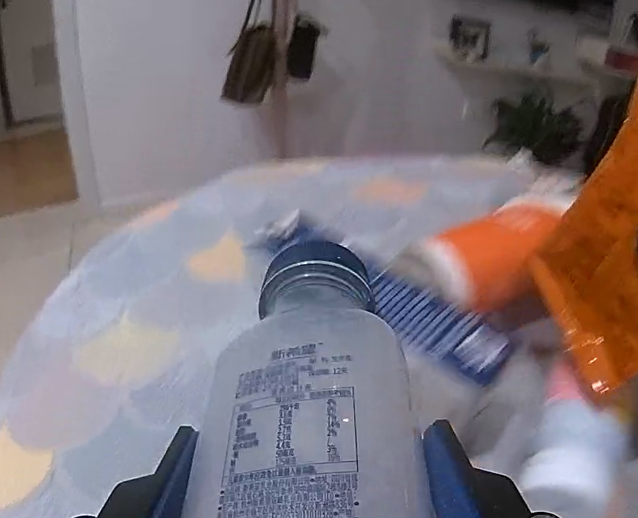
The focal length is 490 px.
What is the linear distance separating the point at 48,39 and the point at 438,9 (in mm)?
2399

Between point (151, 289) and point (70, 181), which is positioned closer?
point (151, 289)

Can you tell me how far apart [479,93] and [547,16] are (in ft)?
1.795

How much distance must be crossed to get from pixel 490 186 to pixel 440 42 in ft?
5.534

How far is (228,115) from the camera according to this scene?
5.706 ft

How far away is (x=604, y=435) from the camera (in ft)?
0.547

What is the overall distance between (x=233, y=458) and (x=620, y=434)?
0.170 metres

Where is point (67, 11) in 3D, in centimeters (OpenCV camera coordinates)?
(-83.5, -86.2, 133.2)

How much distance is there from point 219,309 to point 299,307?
13.6cm

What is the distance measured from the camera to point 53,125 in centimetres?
277.4

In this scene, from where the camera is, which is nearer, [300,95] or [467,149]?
[300,95]

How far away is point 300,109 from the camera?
72.53 inches

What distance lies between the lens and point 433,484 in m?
0.096

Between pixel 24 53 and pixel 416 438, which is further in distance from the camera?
pixel 24 53

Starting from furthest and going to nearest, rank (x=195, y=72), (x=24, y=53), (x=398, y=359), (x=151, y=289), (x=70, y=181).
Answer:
(x=24, y=53), (x=70, y=181), (x=195, y=72), (x=151, y=289), (x=398, y=359)

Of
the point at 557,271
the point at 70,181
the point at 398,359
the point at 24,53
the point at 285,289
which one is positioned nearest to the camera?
the point at 398,359

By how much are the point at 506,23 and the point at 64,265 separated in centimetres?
205.1

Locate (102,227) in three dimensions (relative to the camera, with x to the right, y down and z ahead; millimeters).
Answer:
(-827, -137, 1744)

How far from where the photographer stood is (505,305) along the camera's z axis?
0.254 m

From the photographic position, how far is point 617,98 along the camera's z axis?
7.545 feet

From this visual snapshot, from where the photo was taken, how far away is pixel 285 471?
0.091m

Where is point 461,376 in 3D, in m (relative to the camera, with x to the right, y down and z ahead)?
(0.053, 0.043, 0.173)

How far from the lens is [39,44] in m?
2.581
